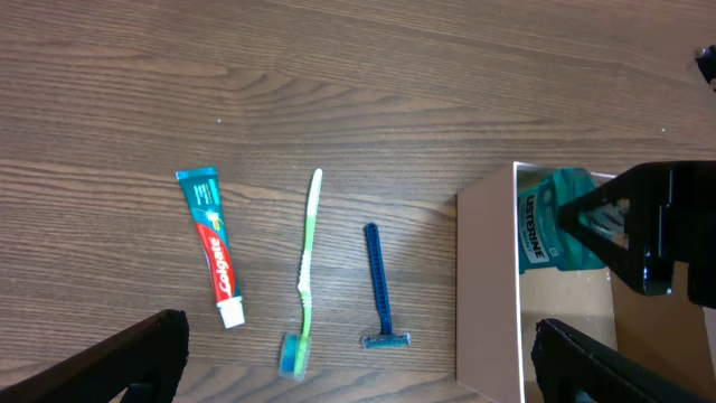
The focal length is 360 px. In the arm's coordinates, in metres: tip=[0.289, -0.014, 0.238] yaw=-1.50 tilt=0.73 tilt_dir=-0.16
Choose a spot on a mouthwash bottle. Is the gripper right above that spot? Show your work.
Mouthwash bottle: at (550, 250)
Where the gripper would land: (303, 307)
Error right in the image ≈ 0.175 m
Error up in the image ≈ 0.043 m
Image right, in the arm's axes = (cos(yaw), sin(yaw)) = (cos(-1.50), sin(-1.50)) = (0.071, -0.997)
Image up, in the arm's axes = (-sin(yaw), cos(yaw)) = (0.997, 0.071)
Move = error right × image right + error up × image up = 0.175 × (0.071, -0.997) + 0.043 × (0.997, 0.071) = (0.055, -0.171) m
Goal = tip + move = (0.289, -0.014) + (0.055, -0.171) = (0.344, -0.185) m
Length of the move = √(0.055² + (-0.171)²) = 0.180 m
Lined up (within 0.02 m)? 0.180 ≥ 0.02, so no
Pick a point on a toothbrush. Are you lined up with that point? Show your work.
Toothbrush: at (297, 343)
Where the gripper would land: (303, 307)
Error right in the image ≈ -0.004 m
Error up in the image ≈ -0.030 m
Image right, in the arm's axes = (cos(yaw), sin(yaw)) = (cos(-1.50), sin(-1.50)) = (0.071, -0.997)
Image up, in the arm's axes = (-sin(yaw), cos(yaw)) = (0.997, 0.071)
Move = error right × image right + error up × image up = -0.004 × (0.071, -0.997) + (-0.030) × (0.997, 0.071) = (-0.030, 0.002) m
Goal = tip + move = (0.289, -0.014) + (-0.030, 0.002) = (0.259, -0.012) m
Length of the move = √((-0.030)² + 0.002²) = 0.030 m
Lined up (within 0.02 m)? 0.030 ≥ 0.02, so no
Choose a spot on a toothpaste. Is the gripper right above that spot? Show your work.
Toothpaste: at (197, 179)
Where the gripper would land: (303, 307)
Error right in the image ≈ -0.100 m
Error up in the image ≈ 0.109 m
Image right, in the arm's axes = (cos(yaw), sin(yaw)) = (cos(-1.50), sin(-1.50)) = (0.071, -0.997)
Image up, in the arm's axes = (-sin(yaw), cos(yaw)) = (0.997, 0.071)
Move = error right × image right + error up × image up = -0.100 × (0.071, -0.997) + 0.109 × (0.997, 0.071) = (0.102, 0.107) m
Goal = tip + move = (0.289, -0.014) + (0.102, 0.107) = (0.391, 0.093) m
Length of the move = √(0.102² + 0.107²) = 0.148 m
Lined up (within 0.02 m)? 0.148 ≥ 0.02, so no
